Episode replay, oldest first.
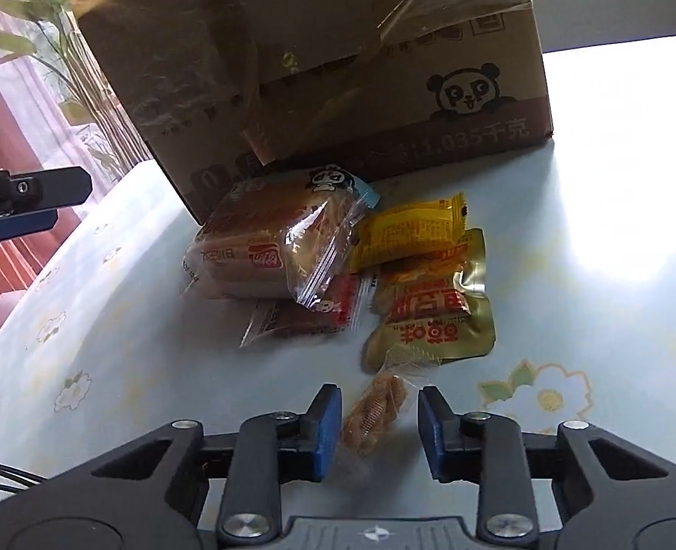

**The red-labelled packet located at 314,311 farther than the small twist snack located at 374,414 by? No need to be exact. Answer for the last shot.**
~76 millimetres.

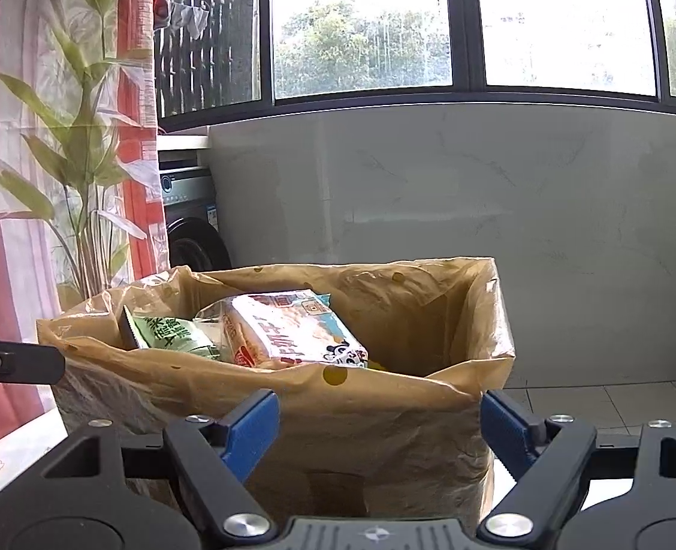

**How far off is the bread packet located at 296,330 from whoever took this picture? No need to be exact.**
~282 millimetres.

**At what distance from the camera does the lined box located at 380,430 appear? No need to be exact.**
~185 millimetres.

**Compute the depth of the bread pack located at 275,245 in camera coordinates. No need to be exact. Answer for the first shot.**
~227 millimetres.

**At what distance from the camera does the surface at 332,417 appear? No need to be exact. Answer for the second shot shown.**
~188 millimetres.

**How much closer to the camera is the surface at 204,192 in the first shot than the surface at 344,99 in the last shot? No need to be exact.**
1138 millimetres.

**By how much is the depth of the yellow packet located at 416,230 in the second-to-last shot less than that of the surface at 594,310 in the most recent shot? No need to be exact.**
1119 millimetres.

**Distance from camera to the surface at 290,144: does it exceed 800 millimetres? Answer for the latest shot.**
Yes.

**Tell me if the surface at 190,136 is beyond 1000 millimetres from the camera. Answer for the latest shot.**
Yes.

